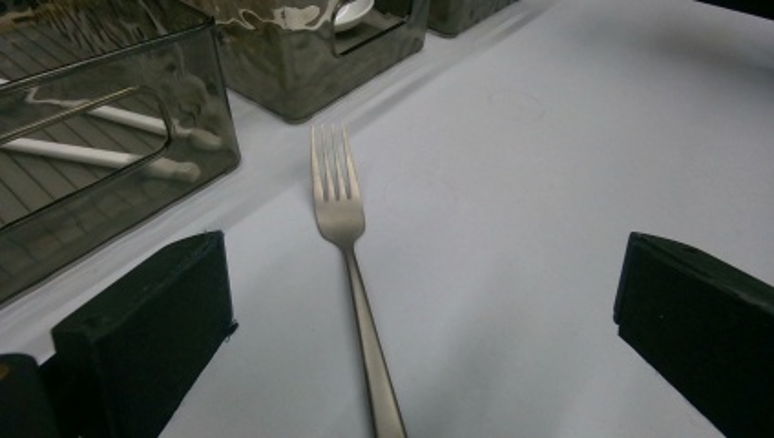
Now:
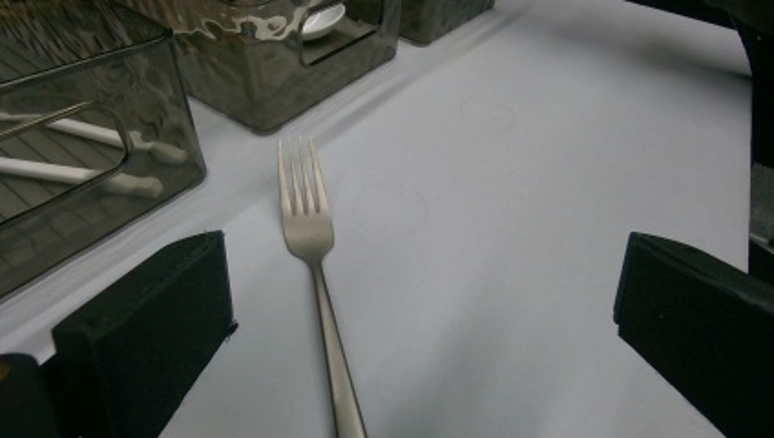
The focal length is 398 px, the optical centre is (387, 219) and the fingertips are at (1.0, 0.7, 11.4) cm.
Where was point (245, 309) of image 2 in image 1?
[270, 294]
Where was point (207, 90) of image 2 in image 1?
[240, 80]
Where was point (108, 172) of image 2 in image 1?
[150, 156]
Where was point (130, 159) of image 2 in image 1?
[171, 144]
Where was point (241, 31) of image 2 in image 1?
[278, 22]
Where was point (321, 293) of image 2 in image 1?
[354, 276]
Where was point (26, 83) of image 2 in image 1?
[73, 70]
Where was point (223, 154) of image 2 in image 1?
[256, 141]
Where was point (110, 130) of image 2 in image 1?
[149, 117]
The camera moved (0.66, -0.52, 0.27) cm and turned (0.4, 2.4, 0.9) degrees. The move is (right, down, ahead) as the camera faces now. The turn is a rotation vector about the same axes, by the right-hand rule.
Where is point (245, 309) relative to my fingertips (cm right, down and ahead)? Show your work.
Match in image 1: (270, 294)
Lens distortion: small
With the camera's turn undone = (270, 294) rotated by (-0.4, -2.4, -0.9) degrees = (253, 300)
Parallax in y = 300 - 309 = -9 px, too small to triangulate
Estimated depth: about 16.6 cm
Right of the camera = (x - centre x) * depth / focal length = (245 - 387) * 16.6 / 398 = -5.9 cm
Down from the camera = (y - centre y) * depth / focal length = (309 - 219) * 16.6 / 398 = 3.8 cm
Offset = (right, down, depth) - fingertips = (-5.9, 3.8, 16.6) - (1.0, 0.7, 11.4) = (-6.9, 3.1, 5.2) cm
Between the fingers? no
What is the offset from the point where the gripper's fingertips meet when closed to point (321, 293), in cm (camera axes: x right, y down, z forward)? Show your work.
Match in image 1: (354, 276)
Lens distortion: small
With the camera's turn undone = (354, 276) rotated by (-0.4, -2.4, -0.9) degrees = (338, 280)
Parallax in x = 338 - 321 = 17 px
Pixels from centre = 338 - 387 = -49 px
Depth = (focal length * move right - pixels from centre * move ahead) / parallax = (398 * 0.66 - (-49) * 0.27) / 17 = (262.68 - (-13.23)) / 17 = 275.91 / 17 = 16.2 cm
Right of the camera = (x - centre x) * depth / focal length = (321 - 387) * 16.2 / 398 = -2.7 cm
Down from the camera = (y - centre y) * depth / focal length = (293 - 219) * 16.2 / 398 = 3.0 cm
Offset = (right, down, depth) - fingertips = (-2.7, 3.0, 16.2) - (1.0, 0.7, 11.4) = (-3.7, 2.3, 4.8) cm
Between the fingers? no
